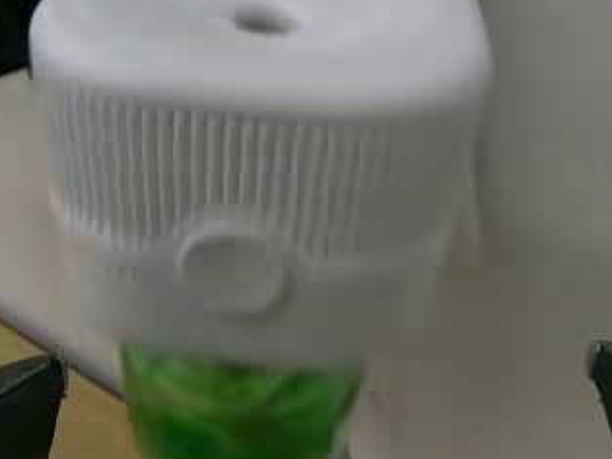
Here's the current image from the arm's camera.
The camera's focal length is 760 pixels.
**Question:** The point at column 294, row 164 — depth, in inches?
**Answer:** 3.5 inches

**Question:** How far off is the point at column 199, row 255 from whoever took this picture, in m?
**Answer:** 0.094 metres

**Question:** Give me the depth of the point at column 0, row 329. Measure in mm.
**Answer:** 470 millimetres

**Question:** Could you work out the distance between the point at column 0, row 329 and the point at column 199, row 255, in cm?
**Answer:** 42.1 centimetres

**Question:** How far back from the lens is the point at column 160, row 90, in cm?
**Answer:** 8.5 centimetres

